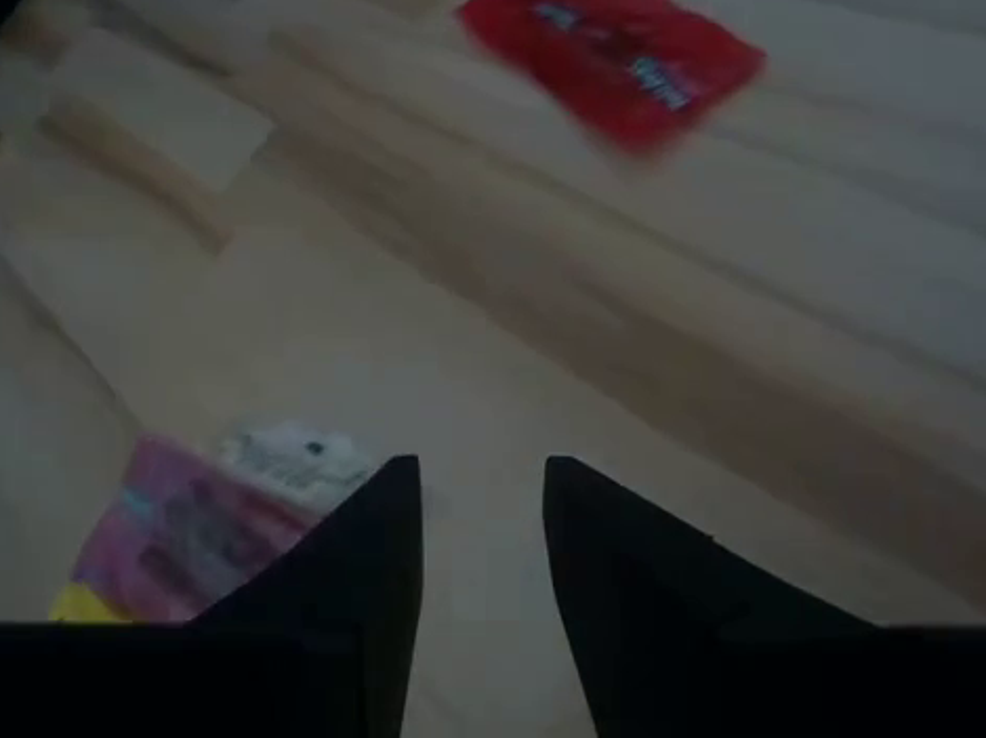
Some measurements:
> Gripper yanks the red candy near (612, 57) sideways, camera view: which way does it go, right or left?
Left.
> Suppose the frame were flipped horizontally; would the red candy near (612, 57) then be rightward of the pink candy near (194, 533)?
No.
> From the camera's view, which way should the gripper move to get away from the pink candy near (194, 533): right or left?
Right.
